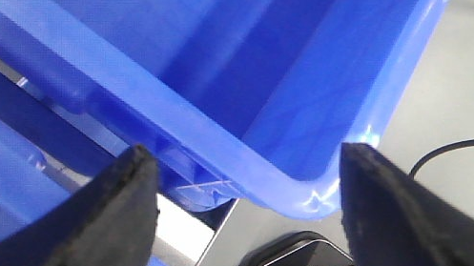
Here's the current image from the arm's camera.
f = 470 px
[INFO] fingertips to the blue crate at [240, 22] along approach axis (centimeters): 28
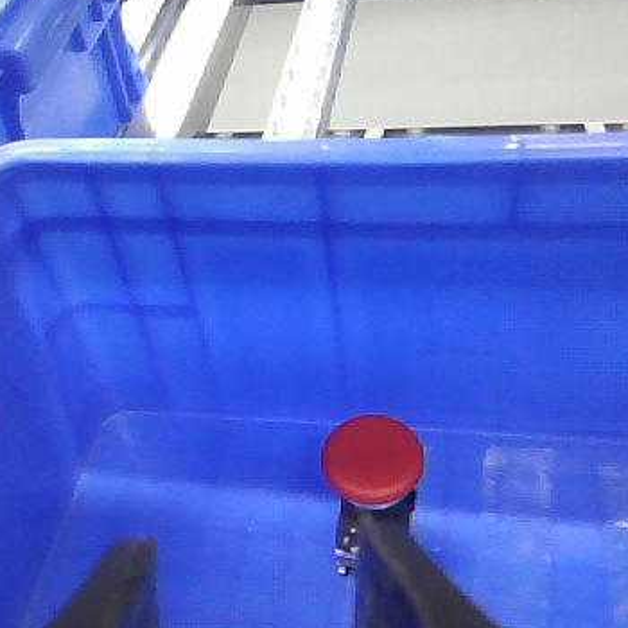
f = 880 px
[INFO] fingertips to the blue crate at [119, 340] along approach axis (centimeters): 28
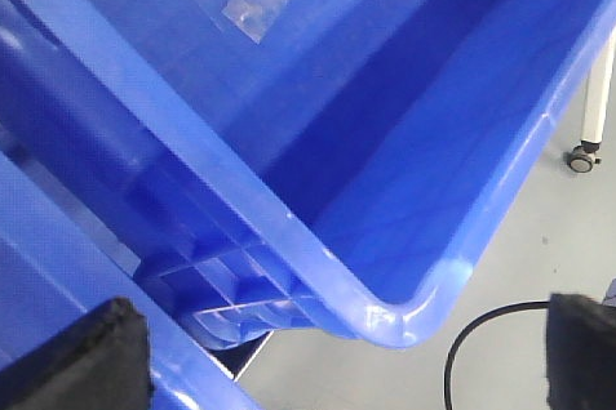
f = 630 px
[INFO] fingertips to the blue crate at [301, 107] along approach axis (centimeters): 32
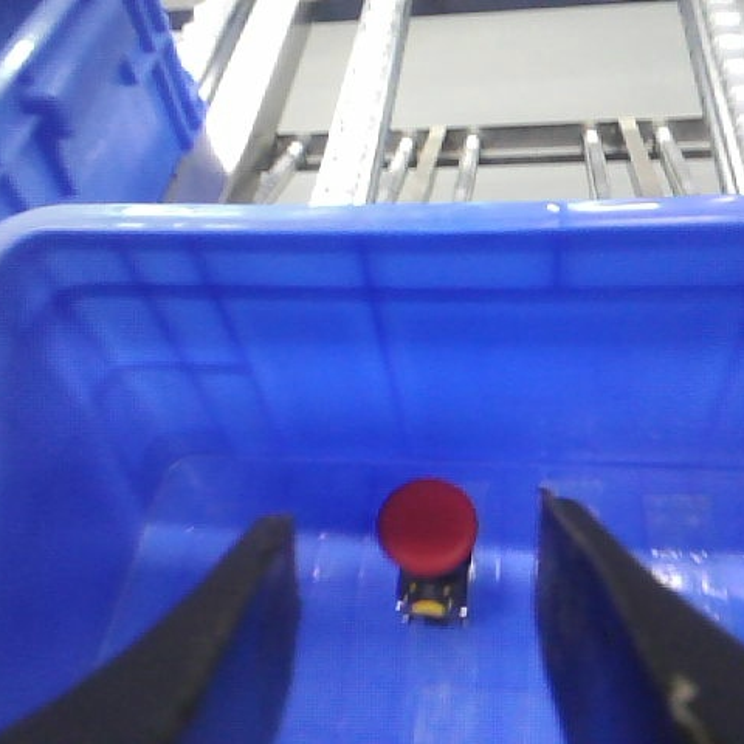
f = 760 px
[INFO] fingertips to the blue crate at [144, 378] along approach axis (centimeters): 22
